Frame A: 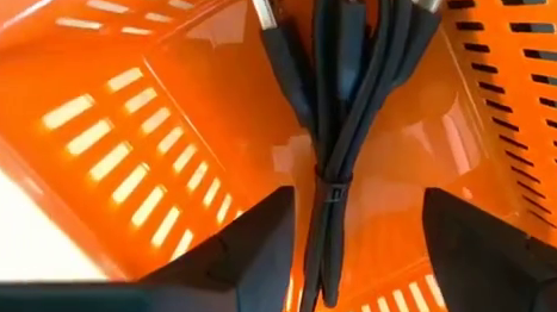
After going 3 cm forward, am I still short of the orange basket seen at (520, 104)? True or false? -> false
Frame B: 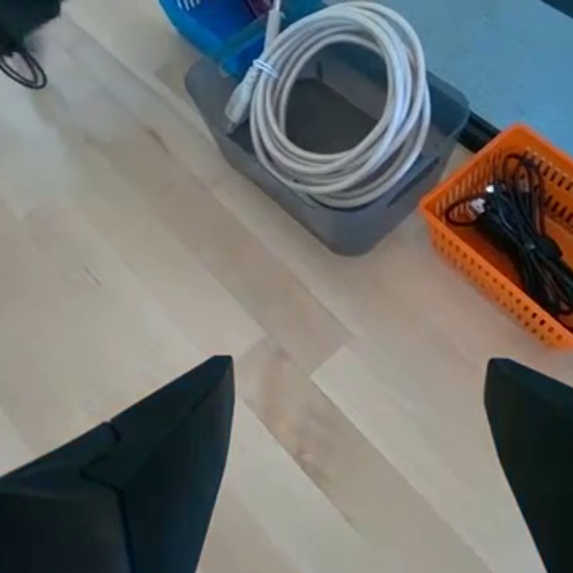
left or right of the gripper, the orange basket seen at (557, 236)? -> Right, as far as I can tell.
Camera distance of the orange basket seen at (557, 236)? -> The depth is 42.4 cm.
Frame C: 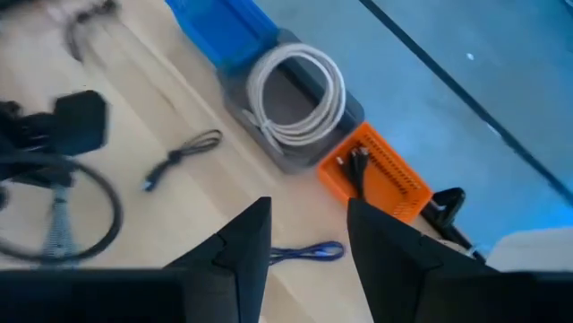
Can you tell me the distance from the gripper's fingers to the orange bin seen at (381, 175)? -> 40.5 cm in a straight line.
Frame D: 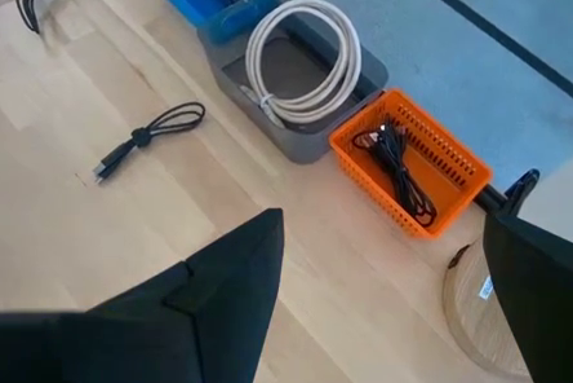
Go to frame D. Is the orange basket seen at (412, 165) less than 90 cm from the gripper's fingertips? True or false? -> true
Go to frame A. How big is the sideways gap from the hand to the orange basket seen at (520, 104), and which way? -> It comes to 4.9 cm to the right.
